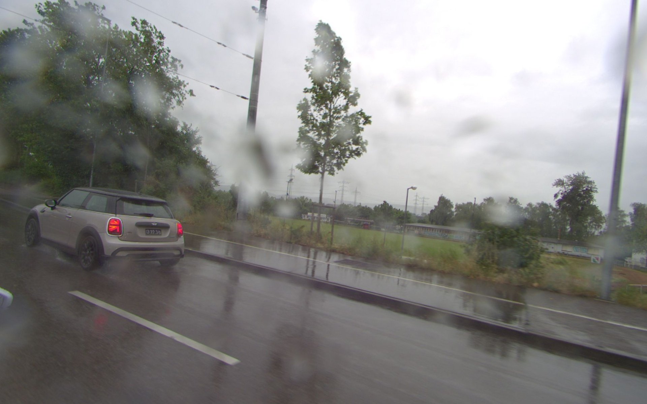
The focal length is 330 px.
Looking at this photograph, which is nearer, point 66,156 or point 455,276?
point 455,276

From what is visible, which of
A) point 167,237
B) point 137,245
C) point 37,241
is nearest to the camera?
point 137,245

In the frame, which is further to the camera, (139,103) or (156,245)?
(139,103)

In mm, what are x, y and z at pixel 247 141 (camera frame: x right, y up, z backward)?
(-3483, 3005, -14892)

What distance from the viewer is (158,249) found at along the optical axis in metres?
5.86

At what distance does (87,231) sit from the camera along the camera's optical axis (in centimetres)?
578

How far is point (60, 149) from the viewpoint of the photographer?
2247 cm

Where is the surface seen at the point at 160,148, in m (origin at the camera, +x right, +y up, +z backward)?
(-11.23, 4.09, -22.77)

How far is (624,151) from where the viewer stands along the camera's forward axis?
26.9 feet

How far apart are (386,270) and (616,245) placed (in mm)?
5955

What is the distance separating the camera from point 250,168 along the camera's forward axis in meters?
15.0

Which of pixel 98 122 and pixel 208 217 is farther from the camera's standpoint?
pixel 98 122

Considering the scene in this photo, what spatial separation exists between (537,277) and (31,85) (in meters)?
30.4

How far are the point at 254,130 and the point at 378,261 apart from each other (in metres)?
8.28

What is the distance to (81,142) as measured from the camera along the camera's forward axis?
23.8m

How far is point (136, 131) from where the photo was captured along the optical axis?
2044 cm

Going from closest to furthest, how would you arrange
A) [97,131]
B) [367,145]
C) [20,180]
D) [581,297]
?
[581,297] < [367,145] < [97,131] < [20,180]

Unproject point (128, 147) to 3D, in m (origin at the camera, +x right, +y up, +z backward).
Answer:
(-12.52, 3.88, -21.18)

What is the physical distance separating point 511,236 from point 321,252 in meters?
6.17

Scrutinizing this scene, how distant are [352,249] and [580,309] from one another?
6431 millimetres

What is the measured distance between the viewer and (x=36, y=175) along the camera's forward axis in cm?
3326

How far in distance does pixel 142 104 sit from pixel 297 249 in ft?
53.5

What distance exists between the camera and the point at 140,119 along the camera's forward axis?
20254 mm
